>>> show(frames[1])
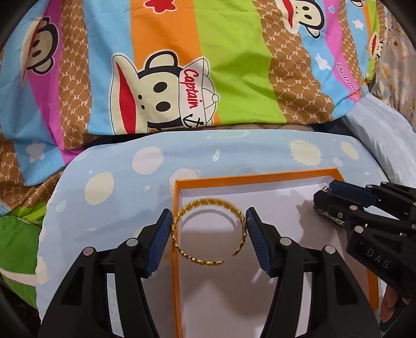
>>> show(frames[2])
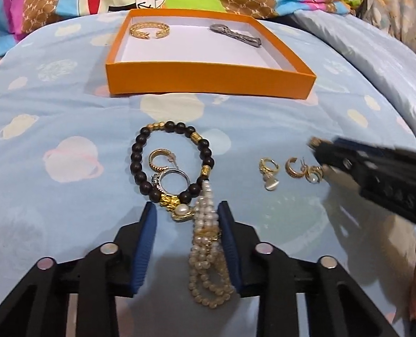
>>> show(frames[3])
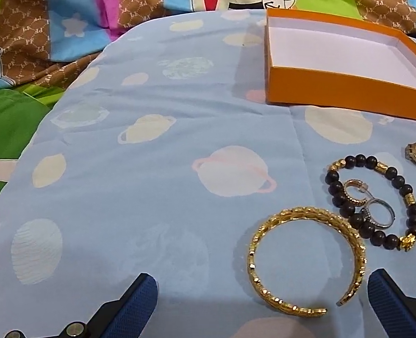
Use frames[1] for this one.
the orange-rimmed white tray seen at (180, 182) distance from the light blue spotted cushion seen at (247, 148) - 11.7 centimeters
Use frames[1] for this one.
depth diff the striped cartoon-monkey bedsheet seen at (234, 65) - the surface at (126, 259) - 20.9 centimeters
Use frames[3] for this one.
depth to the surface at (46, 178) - 18.0 centimeters
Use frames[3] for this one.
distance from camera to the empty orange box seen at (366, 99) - 17.7 centimeters
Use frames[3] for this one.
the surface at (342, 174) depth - 14.8 centimeters
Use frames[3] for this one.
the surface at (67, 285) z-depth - 12.3 centimeters
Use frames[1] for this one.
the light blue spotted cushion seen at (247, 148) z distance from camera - 22.5 centimeters
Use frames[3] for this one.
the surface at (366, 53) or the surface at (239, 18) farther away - the surface at (239, 18)
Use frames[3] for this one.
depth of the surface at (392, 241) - 10.8 centimeters
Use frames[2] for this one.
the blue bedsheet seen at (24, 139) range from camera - 13.6 centimeters
